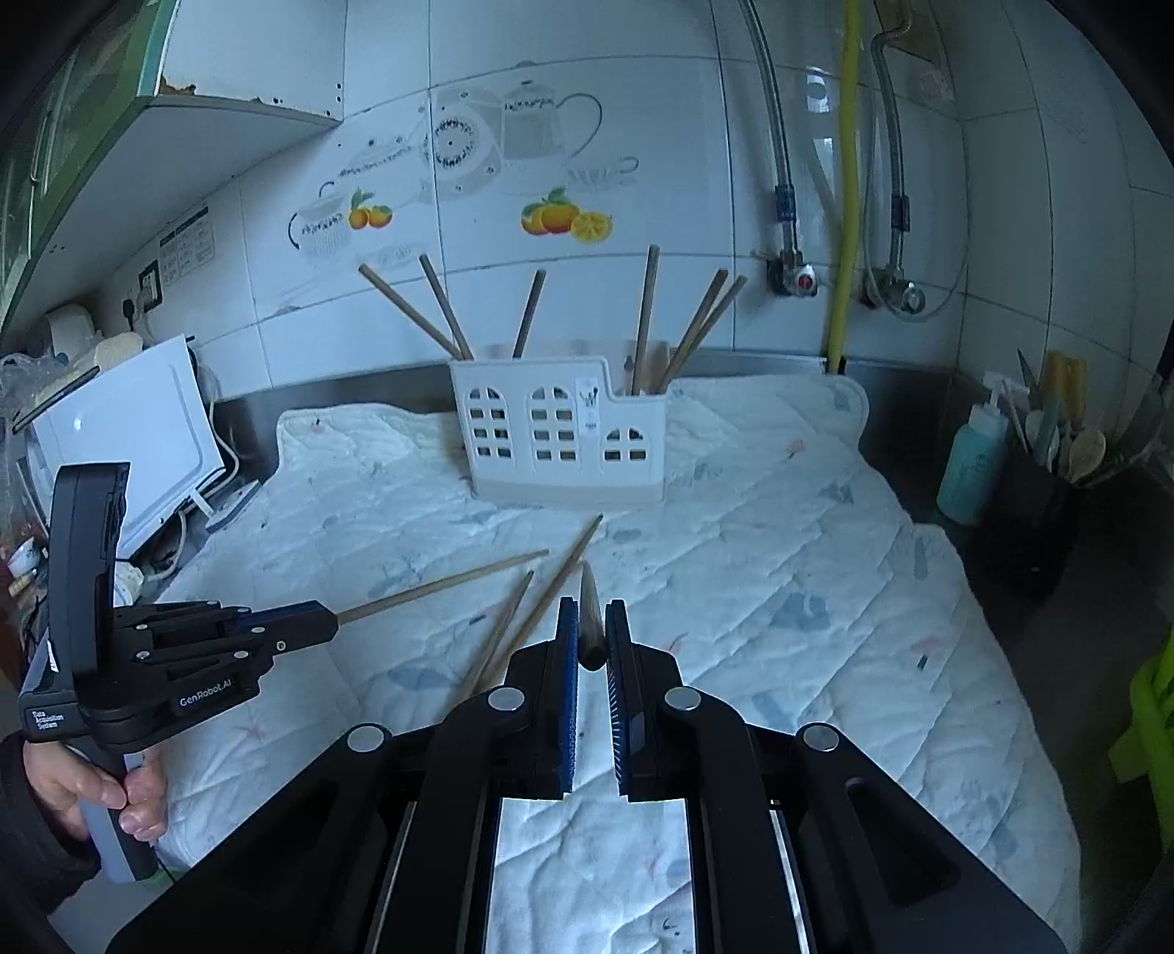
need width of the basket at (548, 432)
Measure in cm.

around 19cm

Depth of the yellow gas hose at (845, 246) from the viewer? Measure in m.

around 0.38m

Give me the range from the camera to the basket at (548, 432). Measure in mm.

around 395mm

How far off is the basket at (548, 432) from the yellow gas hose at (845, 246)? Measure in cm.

around 39cm

